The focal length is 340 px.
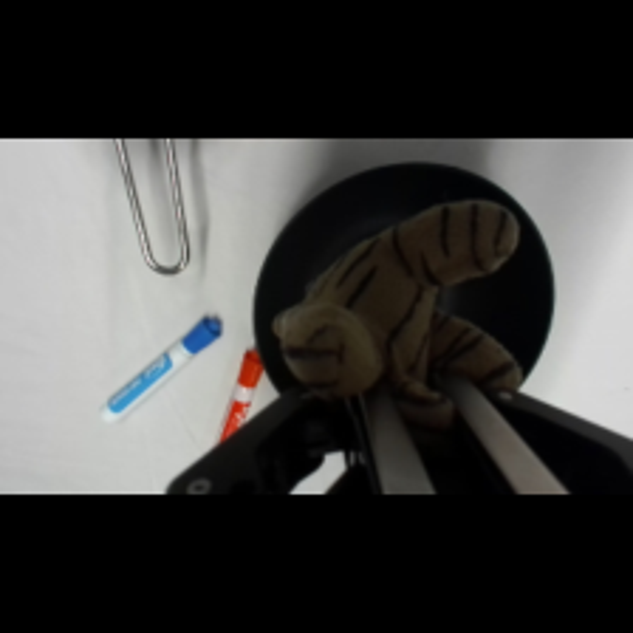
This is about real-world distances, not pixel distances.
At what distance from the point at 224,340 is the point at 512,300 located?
0.687ft

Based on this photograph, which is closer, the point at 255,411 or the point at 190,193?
the point at 190,193

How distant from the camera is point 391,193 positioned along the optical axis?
210 millimetres

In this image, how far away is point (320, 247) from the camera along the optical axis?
0.763 ft

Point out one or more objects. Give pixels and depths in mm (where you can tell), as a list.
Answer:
- black bowl (524, 275): 210 mm
- blue-and-white pen (162, 368): 265 mm
- tiger (402, 303)

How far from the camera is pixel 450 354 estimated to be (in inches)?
4.93

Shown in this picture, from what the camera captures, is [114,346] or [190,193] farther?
[114,346]

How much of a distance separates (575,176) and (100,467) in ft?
1.47

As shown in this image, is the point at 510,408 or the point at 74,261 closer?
the point at 510,408

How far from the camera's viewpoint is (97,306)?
0.868ft

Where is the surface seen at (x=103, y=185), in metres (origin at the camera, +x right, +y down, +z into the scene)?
(-0.150, -0.095, 0.239)

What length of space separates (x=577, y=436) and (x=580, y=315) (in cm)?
22.0

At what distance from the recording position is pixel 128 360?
0.28 metres

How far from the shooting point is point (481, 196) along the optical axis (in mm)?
191

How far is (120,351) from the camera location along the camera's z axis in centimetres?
27.6

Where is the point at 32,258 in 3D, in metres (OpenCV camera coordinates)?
(-0.212, -0.046, 0.254)

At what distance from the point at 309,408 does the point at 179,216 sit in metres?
0.15

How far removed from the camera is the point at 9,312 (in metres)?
0.27
